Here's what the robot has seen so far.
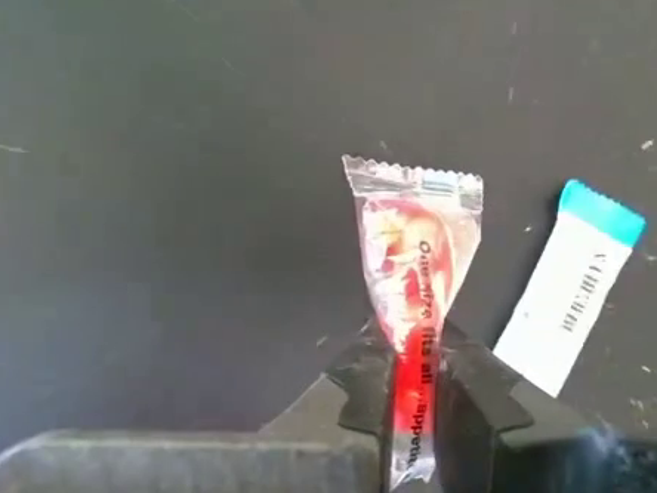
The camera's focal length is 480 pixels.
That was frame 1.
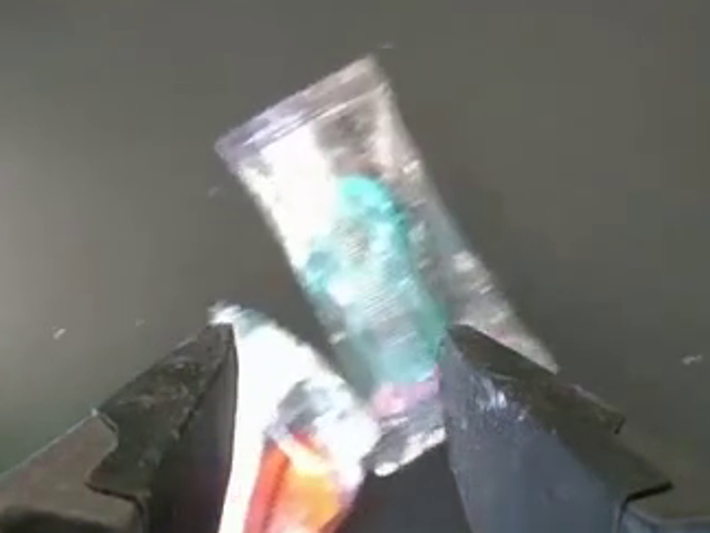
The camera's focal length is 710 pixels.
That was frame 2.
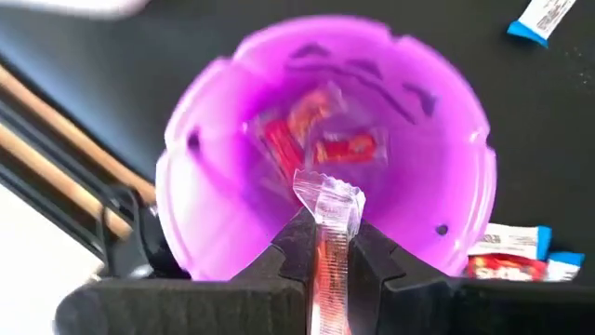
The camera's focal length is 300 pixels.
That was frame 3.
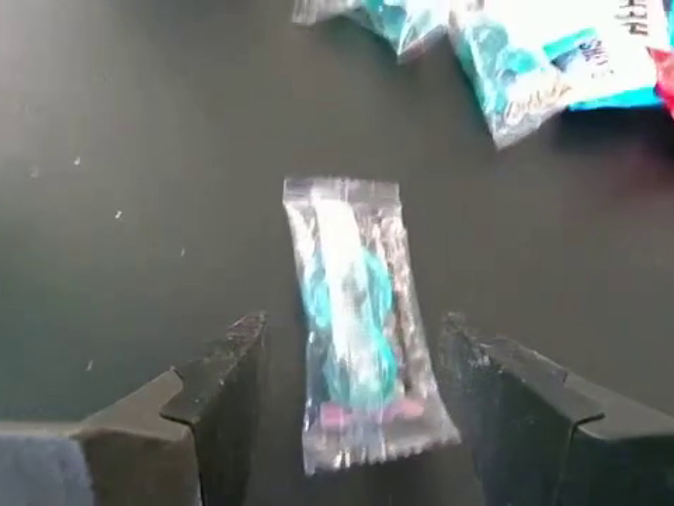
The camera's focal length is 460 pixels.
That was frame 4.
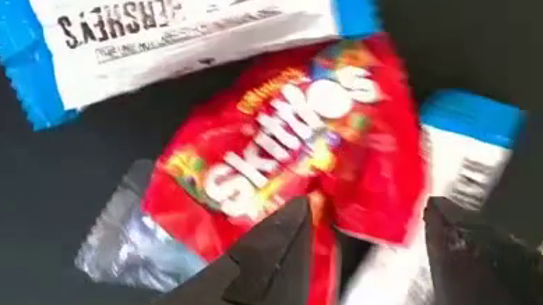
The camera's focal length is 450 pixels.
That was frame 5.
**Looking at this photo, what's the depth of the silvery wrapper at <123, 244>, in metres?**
Approximately 0.142 m.

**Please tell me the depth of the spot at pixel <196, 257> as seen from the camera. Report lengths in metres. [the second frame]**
0.163 m, roughly.

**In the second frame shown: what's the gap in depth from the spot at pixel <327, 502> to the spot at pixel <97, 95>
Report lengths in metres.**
I'd say 0.032 m.

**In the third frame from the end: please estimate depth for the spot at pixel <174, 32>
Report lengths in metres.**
Estimated at 0.269 m.

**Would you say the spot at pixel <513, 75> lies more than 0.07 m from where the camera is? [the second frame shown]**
yes

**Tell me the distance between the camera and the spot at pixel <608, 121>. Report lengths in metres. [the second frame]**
About 0.147 m.

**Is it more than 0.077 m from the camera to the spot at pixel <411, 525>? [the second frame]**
yes

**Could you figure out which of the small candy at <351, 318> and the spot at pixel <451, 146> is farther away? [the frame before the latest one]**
My answer is the spot at pixel <451, 146>.

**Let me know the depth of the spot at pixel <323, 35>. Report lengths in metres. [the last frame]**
It's roughly 0.114 m from the lens.

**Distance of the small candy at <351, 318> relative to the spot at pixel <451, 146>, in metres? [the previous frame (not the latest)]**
Approximately 0.078 m.

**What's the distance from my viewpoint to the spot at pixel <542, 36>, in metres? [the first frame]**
Looks like 0.162 m.

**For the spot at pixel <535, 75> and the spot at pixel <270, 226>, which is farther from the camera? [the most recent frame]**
The spot at pixel <535, 75> is further away.

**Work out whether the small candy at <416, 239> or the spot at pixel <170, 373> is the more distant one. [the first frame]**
the spot at pixel <170, 373>

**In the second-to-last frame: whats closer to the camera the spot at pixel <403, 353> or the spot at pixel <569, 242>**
The closer one is the spot at pixel <403, 353>.

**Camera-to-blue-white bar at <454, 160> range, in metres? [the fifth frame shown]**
0.126 m or so.

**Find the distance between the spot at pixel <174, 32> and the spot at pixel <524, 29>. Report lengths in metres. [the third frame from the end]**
I get 0.303 m.

